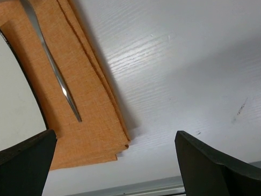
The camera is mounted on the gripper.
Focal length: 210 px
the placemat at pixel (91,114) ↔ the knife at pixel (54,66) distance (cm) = 9.7
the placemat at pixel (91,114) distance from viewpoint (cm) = 32.9
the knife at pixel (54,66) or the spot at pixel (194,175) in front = spot at pixel (194,175)
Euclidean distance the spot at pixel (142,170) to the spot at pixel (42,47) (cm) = 25.6
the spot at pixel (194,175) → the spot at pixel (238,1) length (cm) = 21.6
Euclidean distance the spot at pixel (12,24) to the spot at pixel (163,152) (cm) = 31.8
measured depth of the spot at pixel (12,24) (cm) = 33.9
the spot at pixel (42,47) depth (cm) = 33.3
